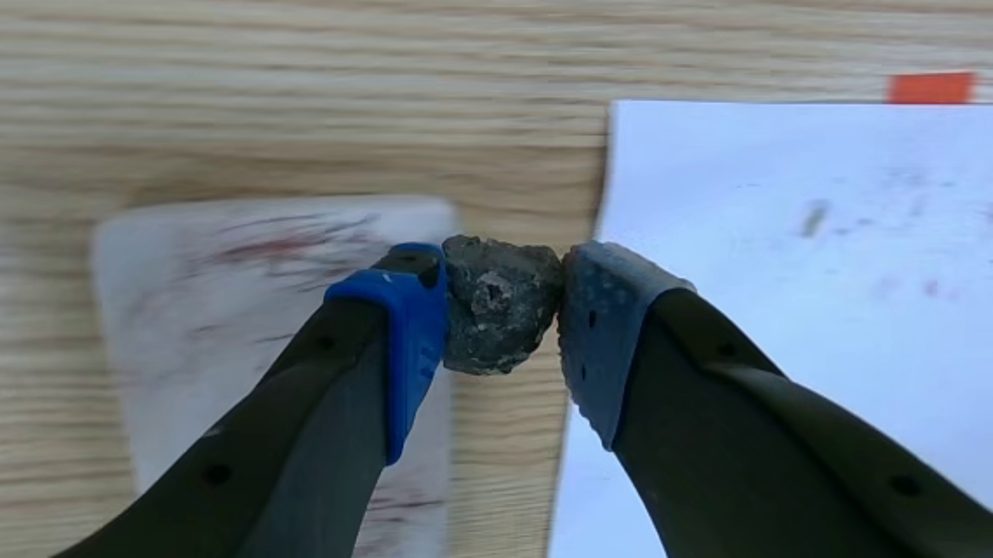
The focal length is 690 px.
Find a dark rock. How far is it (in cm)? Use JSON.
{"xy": [503, 287], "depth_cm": 13.9}
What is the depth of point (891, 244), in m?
0.15
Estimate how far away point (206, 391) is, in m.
0.13
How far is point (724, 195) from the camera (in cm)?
14.3
